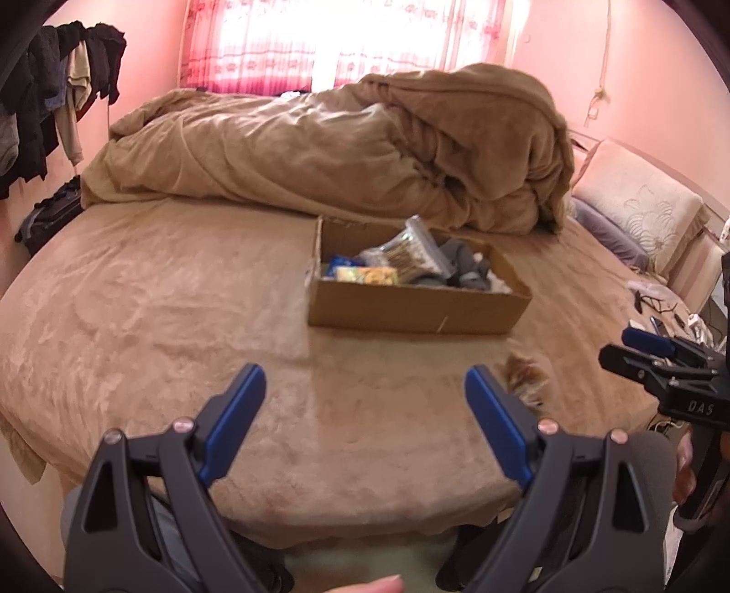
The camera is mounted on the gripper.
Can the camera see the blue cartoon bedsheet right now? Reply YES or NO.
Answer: NO
At what distance from the camera does the low cardboard box appear in inches? Number only. Write null for anything that's not in the picture.
Answer: 10.9
Point to a heaped brown duvet, then give the depth in inches. Write null for anything that's not in the picture.
Answer: [342, 150], 17.1 in
Given pixel [148, 283] and pixel [210, 222], return the one closer to the camera.
Answer: pixel [148, 283]
